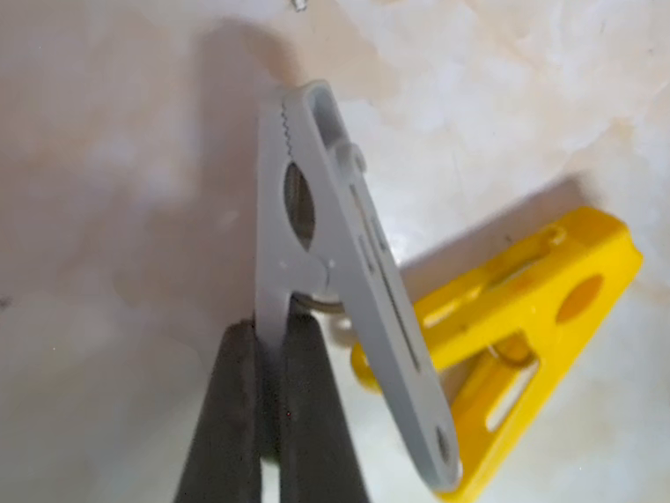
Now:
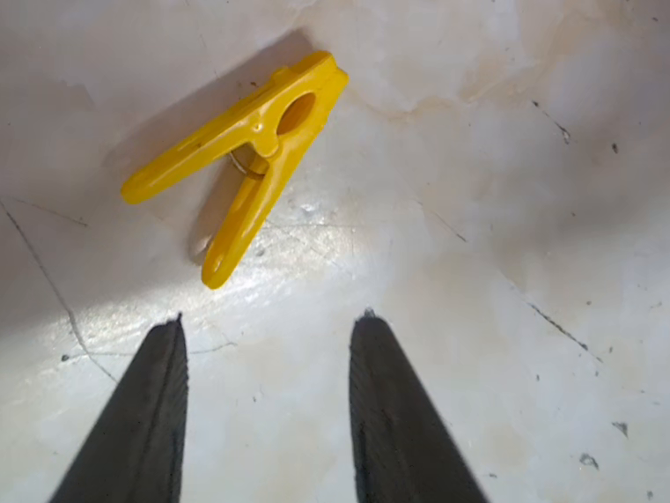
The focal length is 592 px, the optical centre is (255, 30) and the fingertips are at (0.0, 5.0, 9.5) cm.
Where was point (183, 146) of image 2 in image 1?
[434, 320]
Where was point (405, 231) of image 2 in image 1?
[650, 435]
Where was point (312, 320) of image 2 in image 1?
out of view
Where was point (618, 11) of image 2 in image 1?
out of view
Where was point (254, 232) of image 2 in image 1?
[508, 444]
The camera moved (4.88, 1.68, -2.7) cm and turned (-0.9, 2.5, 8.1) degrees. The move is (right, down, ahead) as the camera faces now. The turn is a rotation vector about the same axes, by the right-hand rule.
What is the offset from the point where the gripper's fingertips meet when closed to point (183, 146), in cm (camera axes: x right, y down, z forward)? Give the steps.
Match in image 1: (434, 320)
Lens distortion: small
Corrected for the turn = (434, 320) rotated by (0.9, -2.5, -8.1) degrees = (442, 279)
Parallax in x = 442 - 183 = 259 px
Pixels from centre = 442 - 255 = 187 px
Depth = (focal length * move right - pixels from centre * move ahead) / parallax = (592 * 4.88 - 187 * (-2.7)) / 259 = (2888.96 - (-504.9)) / 259 = 3393.86 / 259 = 13.1 cm
Right of the camera ~ -1.6 cm
Down from the camera ~ 2.4 cm
Offset = (right, down, depth) - fingertips = (-1.6, 2.4, 13.1) - (0.0, 5.0, 9.5) = (-1.6, -2.6, 3.6) cm
Would closing now pinch that exact spot? no
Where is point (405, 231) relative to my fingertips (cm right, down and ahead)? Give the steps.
Match in image 1: (650, 435)
Lens distortion: small
Corrected for the turn = (650, 435) rotated by (0.9, -2.5, -8.1) degrees = (660, 355)
Parallax in x = 660 - 405 = 255 px
Pixels from centre = 660 - 255 = 405 px
Depth = (focal length * move right - pixels from centre * move ahead) / parallax = (592 * 4.88 - 405 * (-2.7)) / 255 = (2888.96 - (-1093.5)) / 255 = 3982.46 / 255 = 15.6 cm
Right of the camera ~ 3.9 cm
Down from the camera ~ 5.0 cm
Offset = (right, down, depth) - fingertips = (3.9, 5.0, 15.6) - (0.0, 5.0, 9.5) = (3.9, 0.0, 6.1) cm
Would closing now pinch that exact spot? no
